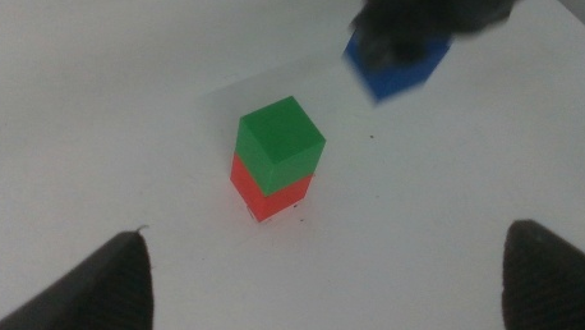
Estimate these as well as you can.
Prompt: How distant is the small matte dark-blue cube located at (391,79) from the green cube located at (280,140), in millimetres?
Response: 106 millimetres

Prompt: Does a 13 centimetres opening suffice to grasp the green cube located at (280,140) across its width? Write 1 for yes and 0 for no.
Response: 1

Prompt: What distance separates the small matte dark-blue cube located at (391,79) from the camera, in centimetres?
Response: 38.3 centimetres

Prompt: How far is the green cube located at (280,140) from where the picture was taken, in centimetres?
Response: 44.3 centimetres

